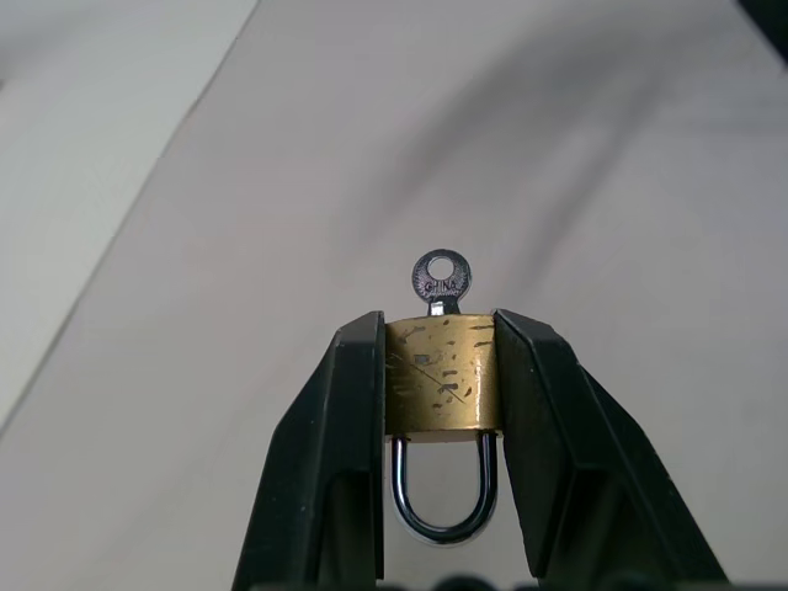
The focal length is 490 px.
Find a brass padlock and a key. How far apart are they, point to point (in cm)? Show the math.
Brass padlock: at (442, 376), depth ~ 8.9 cm
Key: at (442, 281), depth ~ 10.2 cm
Offset in the image plane ~ 1.8 cm
Depth offset = 10.2 - 8.9 = 1.3 cm
Distance = sqrt(offset in the image plane**2 + depth offset**2) = sqrt(1.8**2 + 1.3**2) = 2.2 cm
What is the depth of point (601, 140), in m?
0.241
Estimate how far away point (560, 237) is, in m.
0.205
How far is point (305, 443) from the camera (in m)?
0.065
